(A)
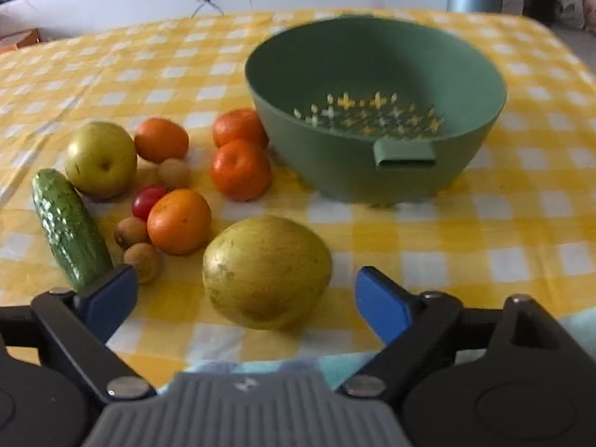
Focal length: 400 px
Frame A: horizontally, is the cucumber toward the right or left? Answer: Left.
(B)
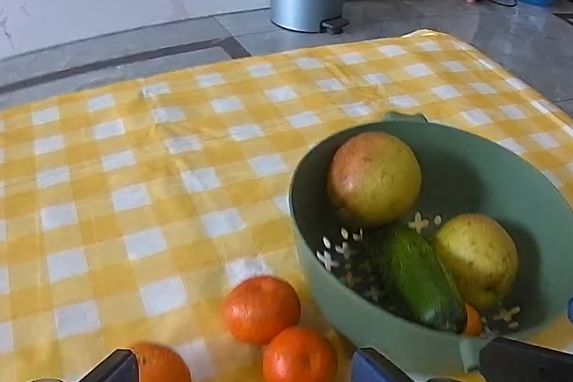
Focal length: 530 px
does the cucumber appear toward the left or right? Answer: Right.
